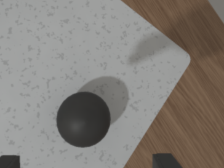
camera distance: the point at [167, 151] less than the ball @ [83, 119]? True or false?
False
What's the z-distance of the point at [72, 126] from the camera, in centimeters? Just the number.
23.8
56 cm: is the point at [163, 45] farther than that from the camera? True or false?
False
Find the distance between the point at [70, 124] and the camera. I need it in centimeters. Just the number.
23.8
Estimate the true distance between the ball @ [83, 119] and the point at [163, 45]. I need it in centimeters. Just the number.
18.3
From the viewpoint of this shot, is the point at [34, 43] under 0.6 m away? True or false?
True
